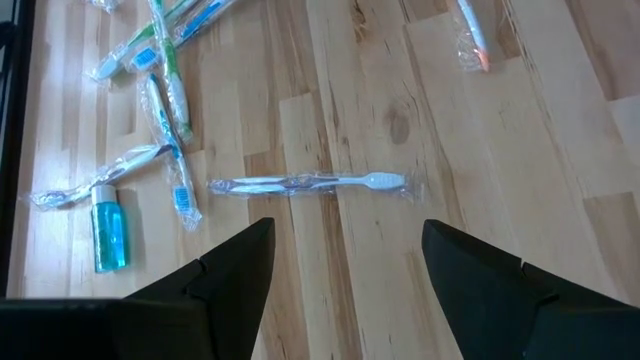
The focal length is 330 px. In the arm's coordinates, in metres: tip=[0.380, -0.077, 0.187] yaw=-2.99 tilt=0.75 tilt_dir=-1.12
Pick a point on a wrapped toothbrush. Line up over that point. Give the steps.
Wrapped toothbrush: pixel (311, 184)
Where the gripper would land: (390, 279)
Gap right in the image ≈ -0.064 m
Gap up in the image ≈ 0.084 m
Image right, in the arm's axes = (cos(yaw), sin(yaw)) = (cos(-2.99), sin(-2.99)) = (-0.989, -0.151)
Image up, in the arm's axes = (-sin(yaw), cos(yaw)) = (0.151, -0.989)
Move = gap right * image right + gap up * image up = -0.064 * (-0.989, -0.151) + 0.084 * (0.151, -0.989) = (0.076, -0.073) m
Goal = tip + move = (0.380, -0.077) + (0.076, -0.073) = (0.456, -0.150) m
Distance to move = sqrt(0.076^2 + (-0.073)^2) = 0.105 m
Lined up already (within 0.02 m)? 0.105 >= 0.02, so no
